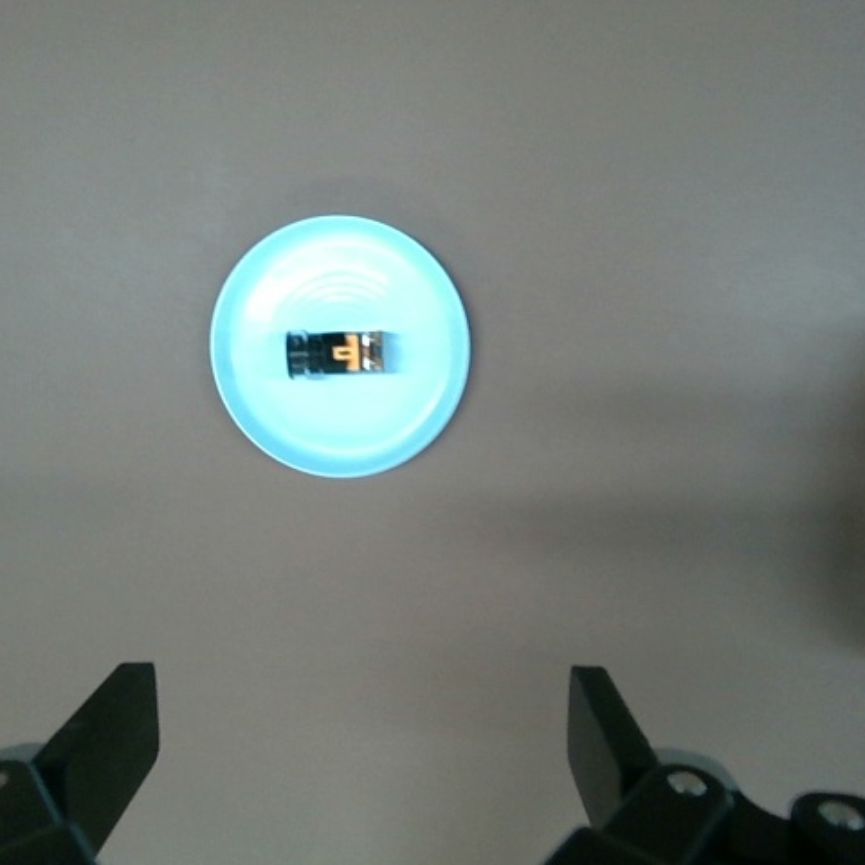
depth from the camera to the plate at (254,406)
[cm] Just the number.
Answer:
52
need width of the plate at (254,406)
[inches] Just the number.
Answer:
7
